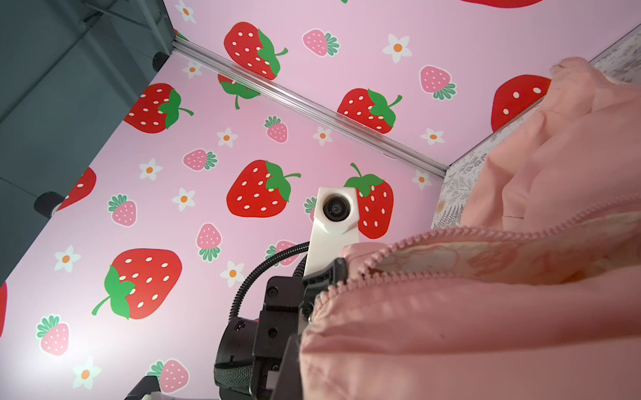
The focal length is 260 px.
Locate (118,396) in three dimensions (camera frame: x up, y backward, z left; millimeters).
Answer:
(-421, -561, 462)

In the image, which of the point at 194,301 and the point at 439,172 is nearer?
the point at 194,301

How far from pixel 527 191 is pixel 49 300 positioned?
97.7 centimetres

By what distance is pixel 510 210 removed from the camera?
0.352m

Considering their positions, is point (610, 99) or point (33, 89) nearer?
point (610, 99)

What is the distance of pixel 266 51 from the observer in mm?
741

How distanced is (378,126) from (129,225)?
2.470ft

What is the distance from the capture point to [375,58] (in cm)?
62.2

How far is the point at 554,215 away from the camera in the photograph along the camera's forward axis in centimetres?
27.4

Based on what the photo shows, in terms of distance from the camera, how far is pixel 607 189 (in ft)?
0.811

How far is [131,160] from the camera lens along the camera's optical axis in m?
0.722

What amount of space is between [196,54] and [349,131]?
0.551 meters

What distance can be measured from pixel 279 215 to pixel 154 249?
0.341m

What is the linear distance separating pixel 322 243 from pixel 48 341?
31.16 inches

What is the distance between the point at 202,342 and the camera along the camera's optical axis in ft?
2.026

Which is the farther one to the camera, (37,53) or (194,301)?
(37,53)

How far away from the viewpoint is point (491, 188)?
41.5cm

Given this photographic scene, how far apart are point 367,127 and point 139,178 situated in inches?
27.09

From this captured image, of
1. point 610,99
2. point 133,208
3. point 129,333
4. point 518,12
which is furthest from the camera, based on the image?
point 133,208

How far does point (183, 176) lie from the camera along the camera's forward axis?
73.0 cm

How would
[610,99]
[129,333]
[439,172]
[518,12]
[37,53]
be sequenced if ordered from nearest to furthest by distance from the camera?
[610,99] → [518,12] → [129,333] → [439,172] → [37,53]

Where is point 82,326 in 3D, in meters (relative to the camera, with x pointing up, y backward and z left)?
(-0.287, -0.590, 0.574)

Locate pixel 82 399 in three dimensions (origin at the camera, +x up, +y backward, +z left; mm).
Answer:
(-422, -550, 539)
